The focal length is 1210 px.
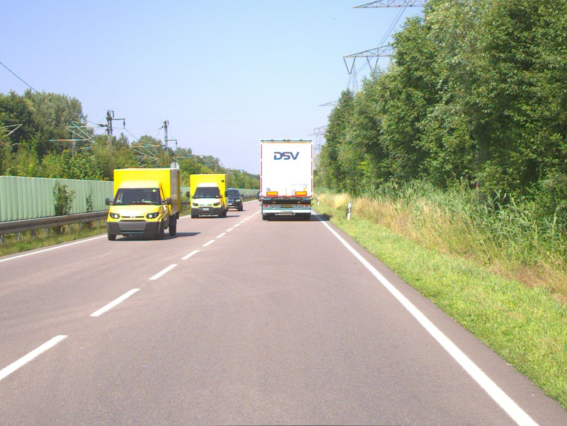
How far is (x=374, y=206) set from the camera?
58.8m

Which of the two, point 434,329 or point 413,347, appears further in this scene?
point 434,329

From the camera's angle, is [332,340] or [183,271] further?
[183,271]

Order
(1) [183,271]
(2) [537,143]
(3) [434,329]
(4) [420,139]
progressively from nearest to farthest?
(3) [434,329]
(1) [183,271]
(2) [537,143]
(4) [420,139]

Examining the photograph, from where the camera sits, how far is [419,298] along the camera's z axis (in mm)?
16900

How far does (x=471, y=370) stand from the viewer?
33.8 ft

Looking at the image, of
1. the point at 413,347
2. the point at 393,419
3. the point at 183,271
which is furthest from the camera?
the point at 183,271

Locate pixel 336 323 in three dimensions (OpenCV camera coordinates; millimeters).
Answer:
(613, 1257, 13961)

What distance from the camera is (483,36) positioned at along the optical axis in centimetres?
3418

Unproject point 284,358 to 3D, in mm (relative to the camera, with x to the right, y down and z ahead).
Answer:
(4, 1326, 11187)

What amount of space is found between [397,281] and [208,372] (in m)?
9.87

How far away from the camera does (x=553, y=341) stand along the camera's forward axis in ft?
37.3

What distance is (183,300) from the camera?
16744 mm

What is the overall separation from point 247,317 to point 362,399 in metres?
5.78

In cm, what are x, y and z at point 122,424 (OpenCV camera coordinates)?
(-105, 137, 795)

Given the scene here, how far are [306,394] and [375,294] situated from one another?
853 centimetres

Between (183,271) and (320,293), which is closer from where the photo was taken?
(320,293)

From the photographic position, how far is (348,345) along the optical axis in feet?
39.2

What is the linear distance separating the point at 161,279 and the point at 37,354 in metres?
9.24

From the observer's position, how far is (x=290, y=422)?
314 inches

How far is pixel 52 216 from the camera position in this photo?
37195 millimetres

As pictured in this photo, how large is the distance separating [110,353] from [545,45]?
20.8m

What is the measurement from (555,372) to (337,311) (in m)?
5.56
